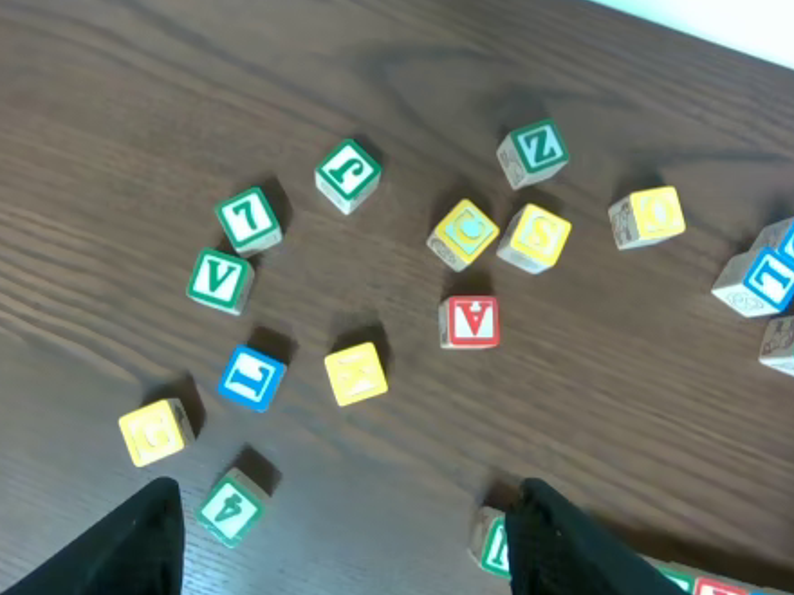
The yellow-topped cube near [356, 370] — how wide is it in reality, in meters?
0.031 m
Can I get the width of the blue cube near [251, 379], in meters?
0.032 m
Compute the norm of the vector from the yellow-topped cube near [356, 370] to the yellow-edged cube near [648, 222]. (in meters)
0.200 m
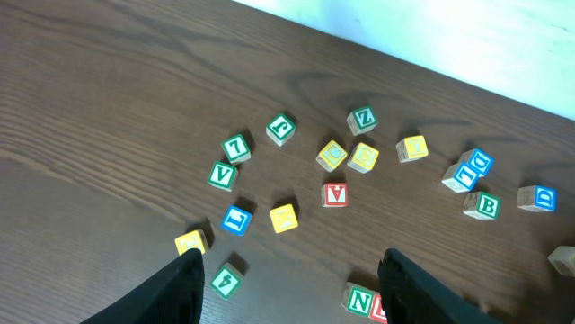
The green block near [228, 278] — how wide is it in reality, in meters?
0.030 m
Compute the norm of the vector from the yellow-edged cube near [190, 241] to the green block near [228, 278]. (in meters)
0.065 m
